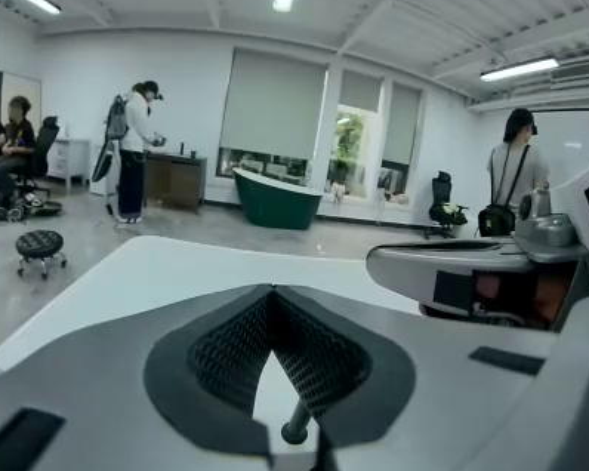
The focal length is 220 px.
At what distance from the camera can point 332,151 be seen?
3546mm

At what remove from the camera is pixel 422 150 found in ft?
12.069

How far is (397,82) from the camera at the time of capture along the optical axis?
10.390ft

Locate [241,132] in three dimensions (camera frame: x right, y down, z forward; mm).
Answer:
(-823, -1601, 3173)

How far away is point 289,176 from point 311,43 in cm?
217.9

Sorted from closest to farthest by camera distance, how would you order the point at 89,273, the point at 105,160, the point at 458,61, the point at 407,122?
the point at 89,273
the point at 105,160
the point at 458,61
the point at 407,122

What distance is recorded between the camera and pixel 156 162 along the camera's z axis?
2.464 m

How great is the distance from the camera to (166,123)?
2.817 meters

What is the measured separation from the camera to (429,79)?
3.023 meters

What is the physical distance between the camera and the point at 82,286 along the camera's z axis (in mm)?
491

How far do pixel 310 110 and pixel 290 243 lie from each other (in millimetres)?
2192

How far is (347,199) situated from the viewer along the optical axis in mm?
3773

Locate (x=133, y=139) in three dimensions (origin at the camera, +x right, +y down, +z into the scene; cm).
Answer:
(-157.9, -86.2, 171.2)

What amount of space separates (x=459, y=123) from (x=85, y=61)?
7168 mm

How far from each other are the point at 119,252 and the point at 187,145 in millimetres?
2942

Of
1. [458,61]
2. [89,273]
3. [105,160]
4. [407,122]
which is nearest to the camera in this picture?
[89,273]

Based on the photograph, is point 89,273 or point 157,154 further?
point 157,154

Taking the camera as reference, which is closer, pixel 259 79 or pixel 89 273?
pixel 89 273

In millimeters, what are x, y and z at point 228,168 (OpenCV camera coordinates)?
(-1064, -1063, 3371)

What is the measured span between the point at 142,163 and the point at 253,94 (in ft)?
6.803

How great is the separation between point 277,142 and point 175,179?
169.9 cm

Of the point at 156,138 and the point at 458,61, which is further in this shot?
the point at 458,61

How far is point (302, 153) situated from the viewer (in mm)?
3496
